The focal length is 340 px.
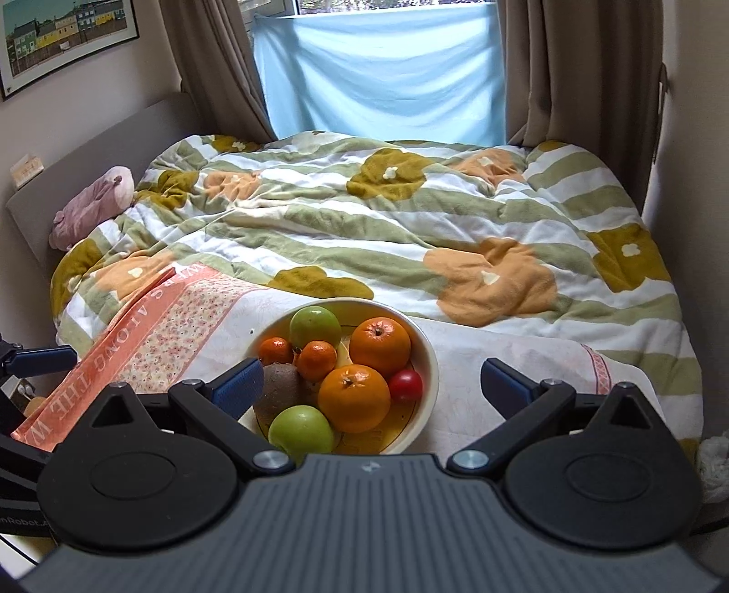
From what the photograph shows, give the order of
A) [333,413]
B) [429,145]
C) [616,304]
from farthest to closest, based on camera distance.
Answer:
[429,145] → [616,304] → [333,413]

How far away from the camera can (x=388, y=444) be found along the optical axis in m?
0.269

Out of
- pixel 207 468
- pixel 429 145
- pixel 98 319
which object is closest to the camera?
pixel 207 468

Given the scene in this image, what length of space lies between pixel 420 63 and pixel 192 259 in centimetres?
116.8

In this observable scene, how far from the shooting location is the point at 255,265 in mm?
825

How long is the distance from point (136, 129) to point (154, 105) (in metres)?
0.171

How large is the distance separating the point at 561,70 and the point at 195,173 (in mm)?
1335

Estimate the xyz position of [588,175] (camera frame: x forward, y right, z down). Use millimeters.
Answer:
(800, 635, -304)

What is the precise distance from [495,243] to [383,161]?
1.532ft

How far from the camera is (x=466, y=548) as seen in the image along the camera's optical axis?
3.6cm

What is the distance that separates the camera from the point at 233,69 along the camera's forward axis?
1272 millimetres

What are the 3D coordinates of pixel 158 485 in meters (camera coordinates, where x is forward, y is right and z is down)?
(0.043, -0.036, 0.035)

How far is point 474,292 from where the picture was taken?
632mm

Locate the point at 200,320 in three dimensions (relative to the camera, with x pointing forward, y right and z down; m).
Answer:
(0.426, -0.231, 0.055)

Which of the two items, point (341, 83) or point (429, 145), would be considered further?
point (341, 83)

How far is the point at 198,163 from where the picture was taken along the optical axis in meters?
1.250

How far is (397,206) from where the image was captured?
34.17 inches

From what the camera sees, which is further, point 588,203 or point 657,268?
point 588,203

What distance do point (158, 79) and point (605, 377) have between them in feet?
6.541

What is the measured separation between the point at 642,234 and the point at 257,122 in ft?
5.355

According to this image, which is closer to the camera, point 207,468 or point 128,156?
point 207,468

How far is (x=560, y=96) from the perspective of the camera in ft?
2.755

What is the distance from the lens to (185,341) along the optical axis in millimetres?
400
